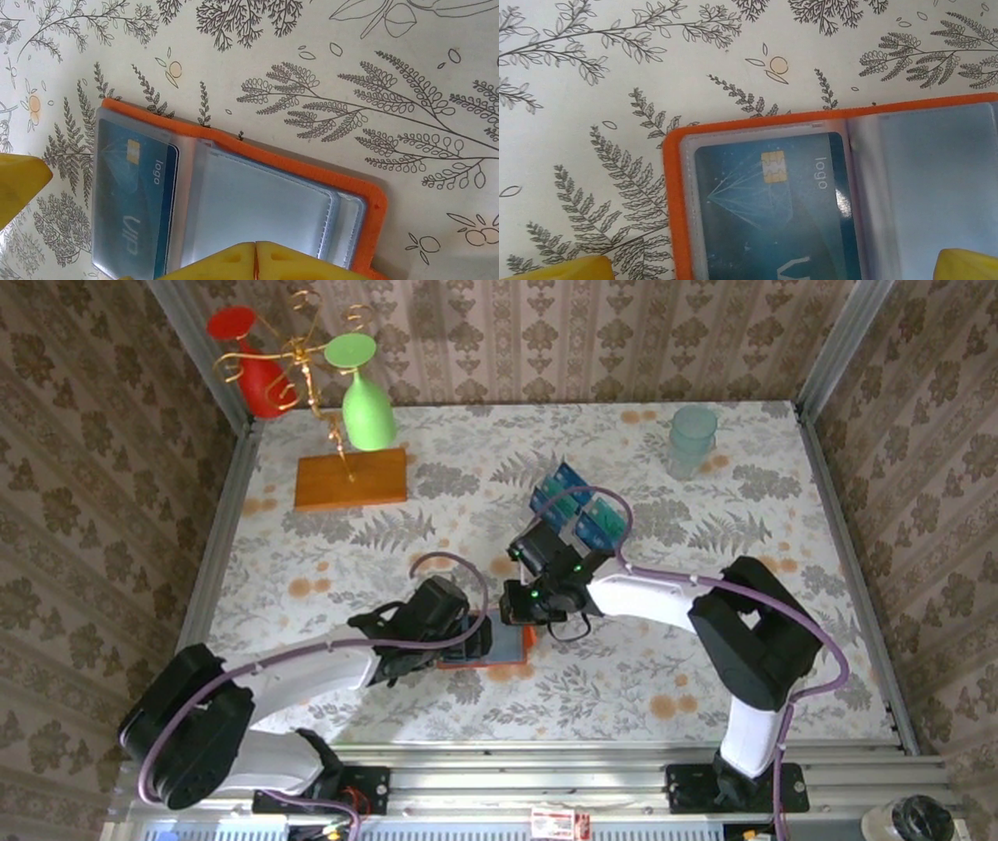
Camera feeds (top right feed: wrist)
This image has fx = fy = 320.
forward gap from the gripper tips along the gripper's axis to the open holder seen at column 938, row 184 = 3.8cm
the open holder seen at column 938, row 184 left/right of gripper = right
